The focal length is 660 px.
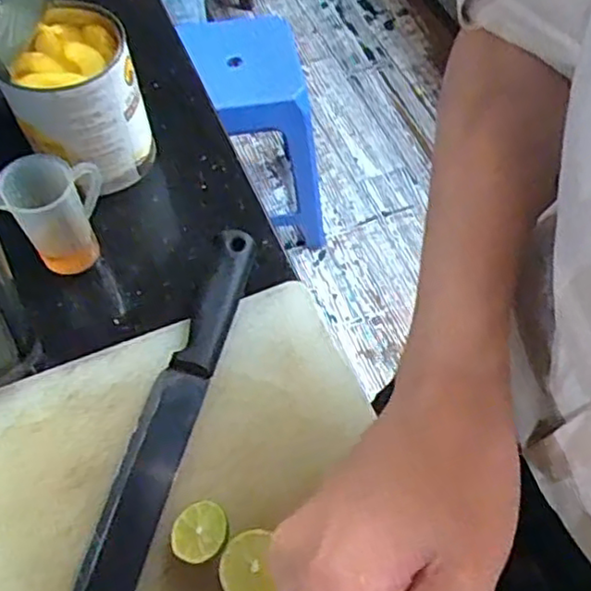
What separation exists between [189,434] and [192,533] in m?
0.07

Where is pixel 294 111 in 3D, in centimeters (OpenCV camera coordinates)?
(-0.1, -36.3, 132.0)

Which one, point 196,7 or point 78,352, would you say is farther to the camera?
point 196,7

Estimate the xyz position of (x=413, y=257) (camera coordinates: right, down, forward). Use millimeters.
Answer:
(282, -90, 1555)

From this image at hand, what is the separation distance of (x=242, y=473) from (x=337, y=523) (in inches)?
9.68

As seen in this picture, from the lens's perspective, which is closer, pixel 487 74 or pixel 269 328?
pixel 487 74

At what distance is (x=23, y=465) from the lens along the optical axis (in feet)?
1.43

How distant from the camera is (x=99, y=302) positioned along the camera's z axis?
52.2 centimetres

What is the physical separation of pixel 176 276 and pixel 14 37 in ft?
0.66

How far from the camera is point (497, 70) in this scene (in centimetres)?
29.7

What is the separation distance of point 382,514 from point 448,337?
0.07 meters

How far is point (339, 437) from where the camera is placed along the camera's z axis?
0.44m

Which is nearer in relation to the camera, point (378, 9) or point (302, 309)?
point (302, 309)

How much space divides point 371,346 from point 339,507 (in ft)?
4.11

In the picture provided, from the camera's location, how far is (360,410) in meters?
0.44

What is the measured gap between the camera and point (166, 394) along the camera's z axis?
44.6 centimetres

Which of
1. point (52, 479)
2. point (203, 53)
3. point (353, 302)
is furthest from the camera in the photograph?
point (353, 302)

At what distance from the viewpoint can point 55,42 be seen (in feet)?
1.75

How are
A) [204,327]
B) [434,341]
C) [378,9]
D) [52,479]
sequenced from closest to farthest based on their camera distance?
[434,341], [52,479], [204,327], [378,9]

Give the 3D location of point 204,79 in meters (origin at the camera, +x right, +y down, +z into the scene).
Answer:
(-0.163, -0.392, 1.225)

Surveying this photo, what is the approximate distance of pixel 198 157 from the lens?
60.2 cm

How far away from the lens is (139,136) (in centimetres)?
55.5

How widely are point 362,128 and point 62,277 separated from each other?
4.584 feet
